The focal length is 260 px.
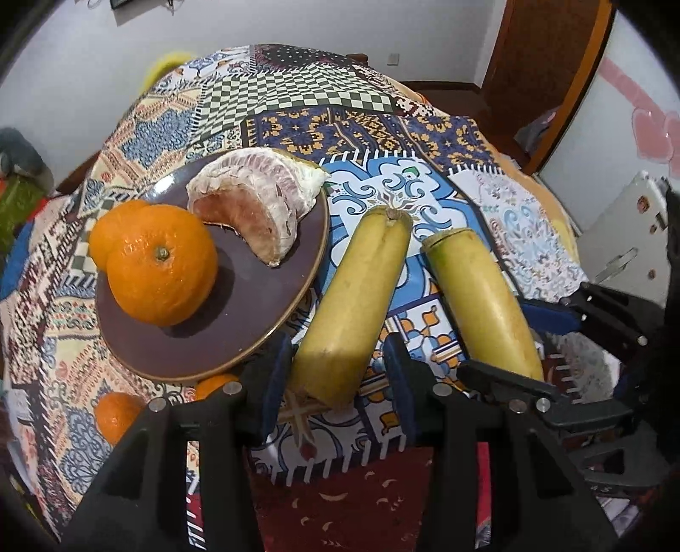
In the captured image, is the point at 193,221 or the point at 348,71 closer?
the point at 193,221

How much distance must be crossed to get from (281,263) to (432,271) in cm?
9.2

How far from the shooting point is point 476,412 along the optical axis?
0.064 meters

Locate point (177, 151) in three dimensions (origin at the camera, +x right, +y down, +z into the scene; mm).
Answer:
(-200, -150, 248)

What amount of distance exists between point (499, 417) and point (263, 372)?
81 millimetres

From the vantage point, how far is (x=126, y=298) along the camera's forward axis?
96 mm

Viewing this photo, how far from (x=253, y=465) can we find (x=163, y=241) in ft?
0.406

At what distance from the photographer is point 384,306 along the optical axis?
12.4 cm

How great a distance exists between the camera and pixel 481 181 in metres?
0.208

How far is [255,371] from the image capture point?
85mm

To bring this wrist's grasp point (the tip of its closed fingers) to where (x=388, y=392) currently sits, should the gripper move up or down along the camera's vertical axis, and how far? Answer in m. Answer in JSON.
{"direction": "down", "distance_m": 0.027}

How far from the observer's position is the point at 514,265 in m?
0.173

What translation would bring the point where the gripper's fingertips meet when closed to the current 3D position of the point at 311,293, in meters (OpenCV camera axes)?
(-0.016, -0.024, 0.018)

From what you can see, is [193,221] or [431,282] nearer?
[193,221]

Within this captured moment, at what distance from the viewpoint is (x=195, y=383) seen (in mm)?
127

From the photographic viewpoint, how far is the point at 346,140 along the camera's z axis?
0.222 metres

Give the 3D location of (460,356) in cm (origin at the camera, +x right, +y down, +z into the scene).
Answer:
(6.8, 4.7, 13.2)

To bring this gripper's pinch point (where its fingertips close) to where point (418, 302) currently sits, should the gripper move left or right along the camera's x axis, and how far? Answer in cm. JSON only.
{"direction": "right", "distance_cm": 4.5}

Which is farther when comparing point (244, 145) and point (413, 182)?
point (244, 145)

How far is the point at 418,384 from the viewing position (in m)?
0.082

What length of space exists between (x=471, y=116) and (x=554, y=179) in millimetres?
827

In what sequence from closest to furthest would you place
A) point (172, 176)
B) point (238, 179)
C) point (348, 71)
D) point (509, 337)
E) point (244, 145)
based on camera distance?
point (509, 337) < point (238, 179) < point (172, 176) < point (244, 145) < point (348, 71)

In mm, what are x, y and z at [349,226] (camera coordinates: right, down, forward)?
(6, -30, 168)

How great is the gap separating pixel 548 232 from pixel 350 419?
239 mm

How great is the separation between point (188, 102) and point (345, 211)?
13.92 inches

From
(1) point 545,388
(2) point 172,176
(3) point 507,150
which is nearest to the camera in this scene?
(1) point 545,388

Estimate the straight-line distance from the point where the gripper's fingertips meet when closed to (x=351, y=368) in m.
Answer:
0.025
